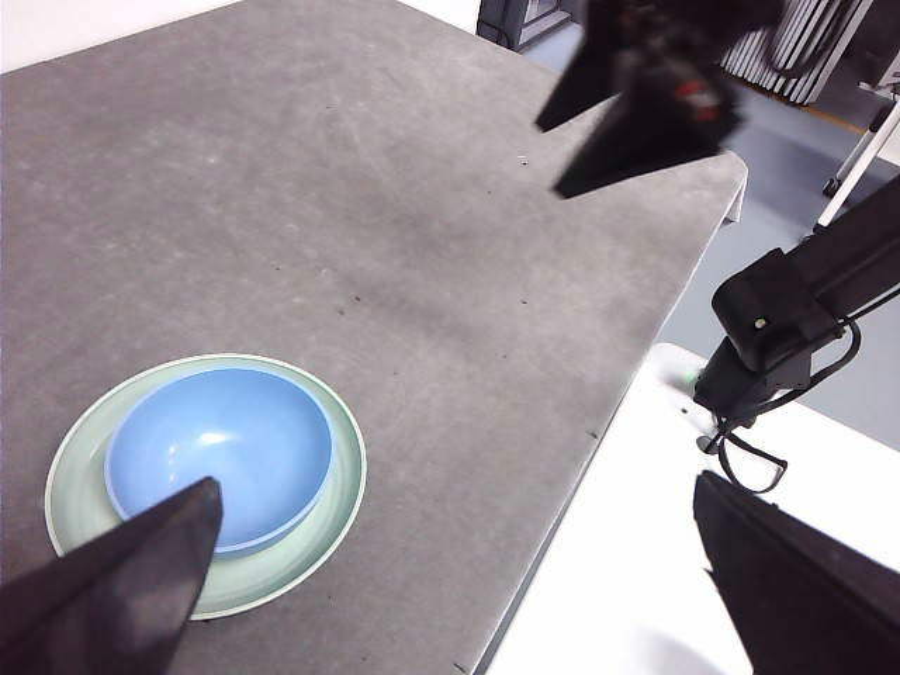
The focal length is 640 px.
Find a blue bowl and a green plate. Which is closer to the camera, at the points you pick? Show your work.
Blue bowl: pixel (245, 428), depth: about 47.4 cm
Green plate: pixel (79, 512), depth: about 40.3 cm
Comparison: 40.3 < 47.4
Closer to the camera: green plate
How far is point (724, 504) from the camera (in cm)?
10.7
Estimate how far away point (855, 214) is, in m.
0.46
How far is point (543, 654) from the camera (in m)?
0.42
